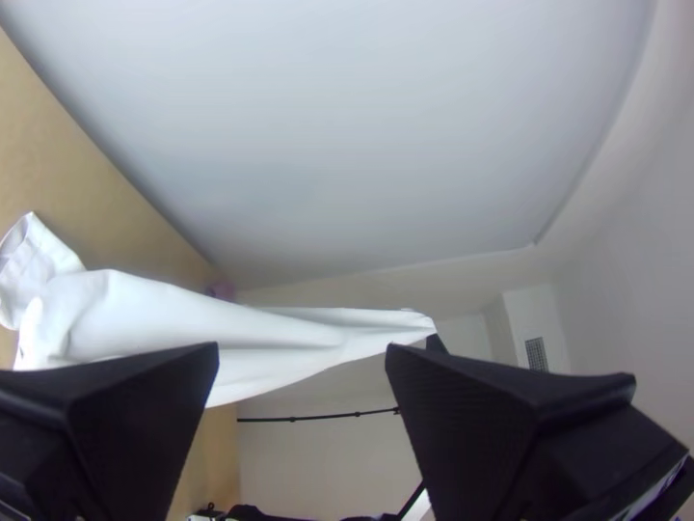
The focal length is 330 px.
Can you tell how far pixel 436,272 is from the camera (cm)?
Answer: 144.3 cm.
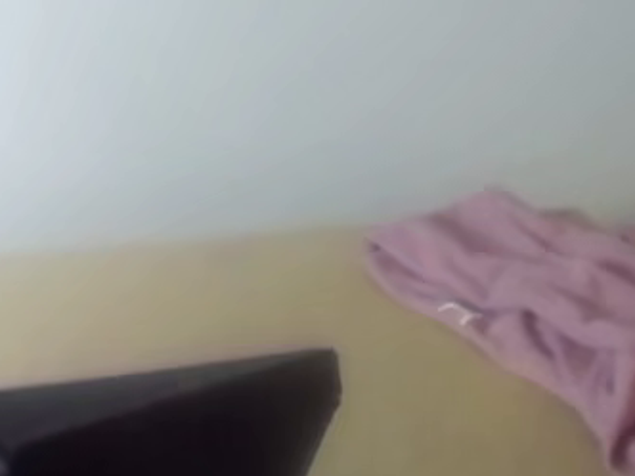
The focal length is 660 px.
Can you tell how far pixel 199,180 is from the camera (cm)?
Answer: 68.2 cm.
